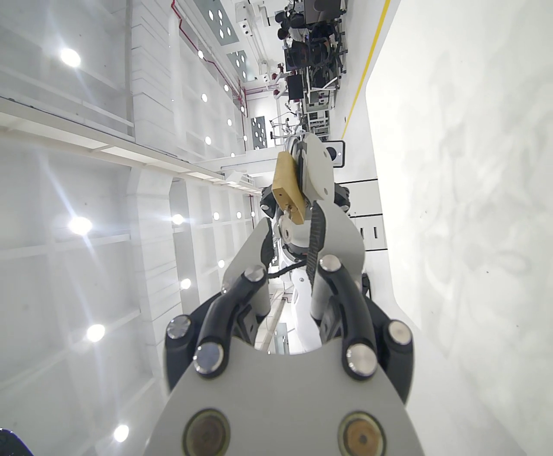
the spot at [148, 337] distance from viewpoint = 12 feet
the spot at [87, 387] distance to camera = 9 feet
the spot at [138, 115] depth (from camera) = 13 feet
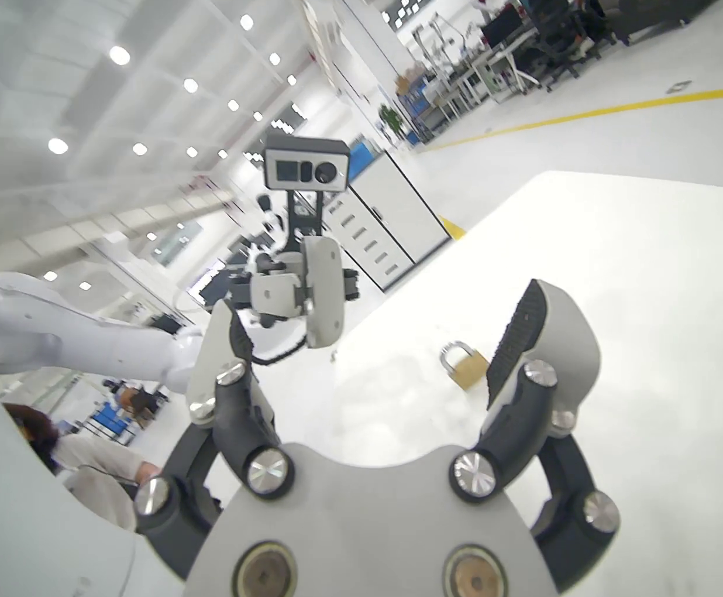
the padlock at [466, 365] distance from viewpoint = 1 foot
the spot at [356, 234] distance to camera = 7 feet
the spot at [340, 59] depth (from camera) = 18 feet
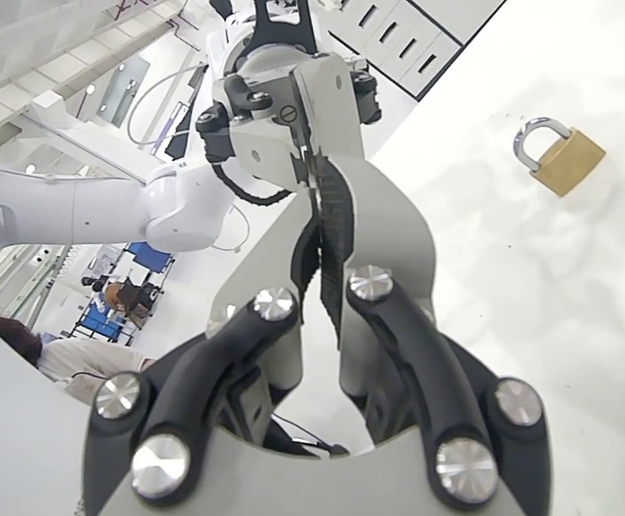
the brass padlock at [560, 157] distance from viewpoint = 1 foot
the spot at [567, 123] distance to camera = 1 foot
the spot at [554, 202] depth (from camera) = 1 foot
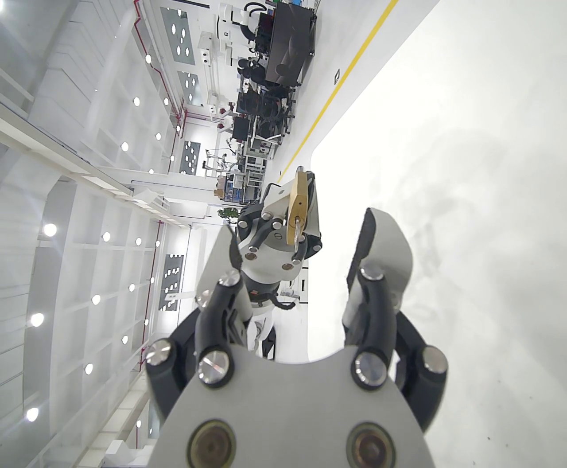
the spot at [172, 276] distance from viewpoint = 21 feet
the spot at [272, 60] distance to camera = 12 feet
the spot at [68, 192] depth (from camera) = 13 feet
